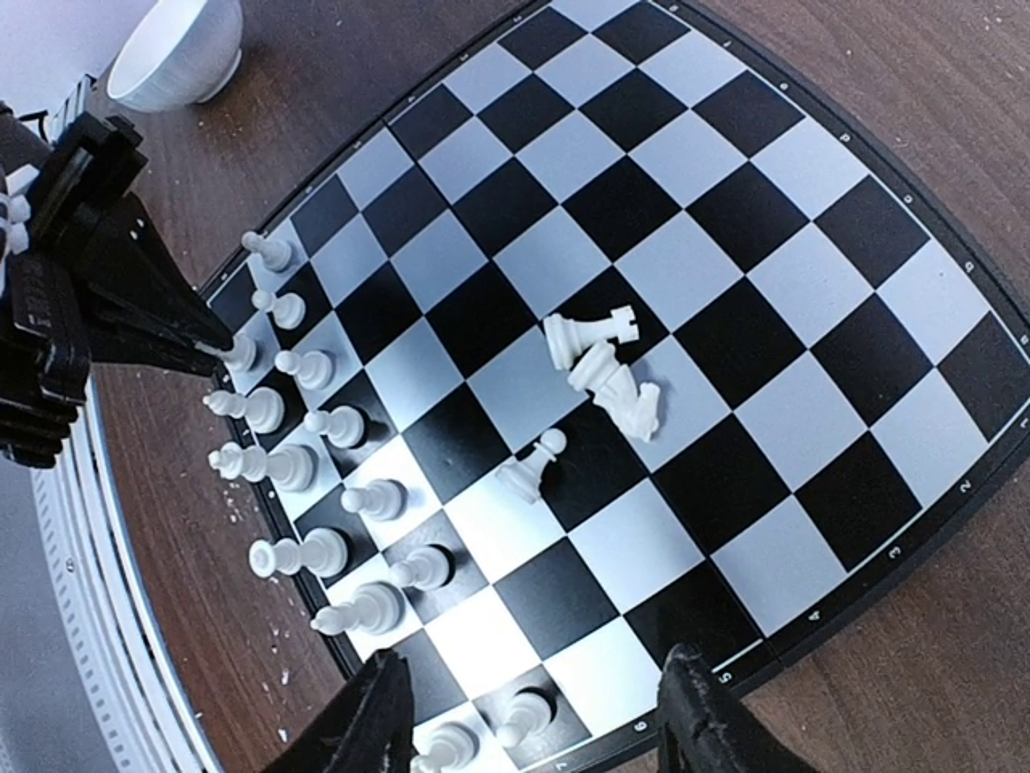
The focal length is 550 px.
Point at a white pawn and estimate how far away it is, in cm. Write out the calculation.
Pixel: (520, 475)
Edge pixels: (513, 490), (565, 438)
Size in pixels = √((565 - 513)² + (490 - 438)²) = 74 px
Real size ≈ 2.4 cm
Distance = focal length × real size / size in pixels = 550 × 2.4 / 74 = 17.8 cm
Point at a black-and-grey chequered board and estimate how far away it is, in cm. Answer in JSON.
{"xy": [599, 161], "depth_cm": 19.0}
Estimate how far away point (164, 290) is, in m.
0.168
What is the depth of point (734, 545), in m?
0.152
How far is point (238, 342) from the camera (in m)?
0.227
